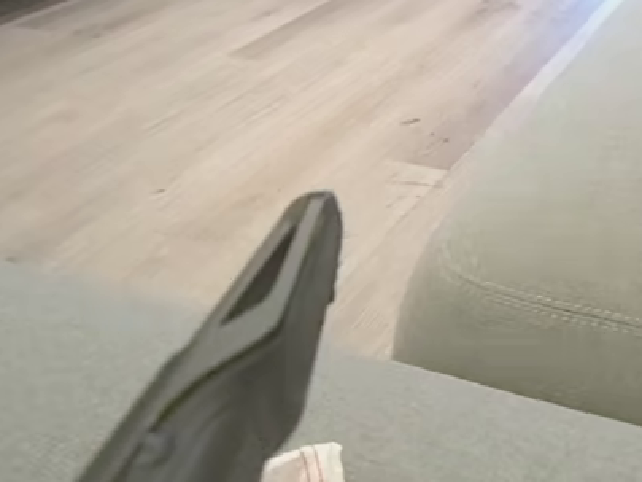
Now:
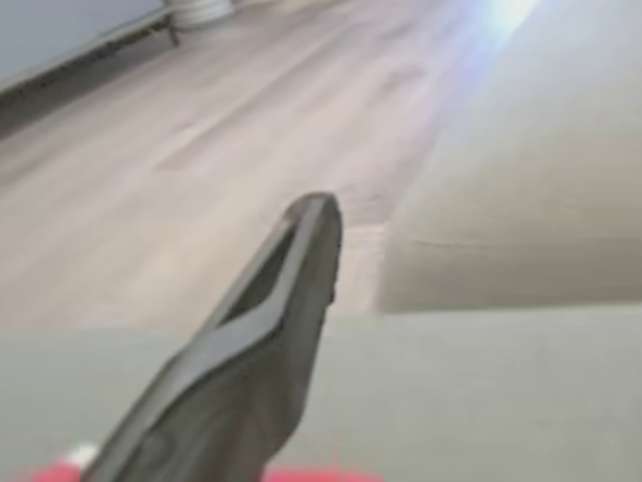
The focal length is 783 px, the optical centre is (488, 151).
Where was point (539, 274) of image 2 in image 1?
[575, 342]
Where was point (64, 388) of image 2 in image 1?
[61, 385]
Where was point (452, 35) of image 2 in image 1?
out of view
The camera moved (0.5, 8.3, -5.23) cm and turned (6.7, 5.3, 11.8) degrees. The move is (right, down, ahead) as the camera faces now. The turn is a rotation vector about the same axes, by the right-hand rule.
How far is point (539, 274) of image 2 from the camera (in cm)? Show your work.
In image 1: (575, 342)
Lens distortion: small
Without the rotation = (575, 342) rotated by (-6.7, -5.3, -11.8) degrees = (552, 424)
Disparity in y = 424 − 274 = 150 px
Pixels from centre = 424 − 151 = 273 px
Depth = (focal length × move down − pixels from centre × move ahead) ÷ disparity = (783 × 8.3 − 273 × (-5.23)) ÷ 150 = (6498.9 − (-1427.79)) ÷ 150 = 7926.69 ÷ 150 = 52.8 cm
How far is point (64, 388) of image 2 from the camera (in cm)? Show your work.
In image 1: (61, 385)
Lens distortion: small
Without the rotation = (61, 385) rotated by (-6.7, -5.3, -11.8) degrees = (11, 606)
Disparity in y = 606 − 388 = 218 px
Pixels from centre = 606 − 151 = 455 px
Depth = (focal length × move down − pixels from centre × move ahead) ÷ disparity = (783 × 8.3 − 455 × (-5.23)) ÷ 218 = (6498.9 − (-2379.65)) ÷ 218 = 8878.55 ÷ 218 = 40.7 cm
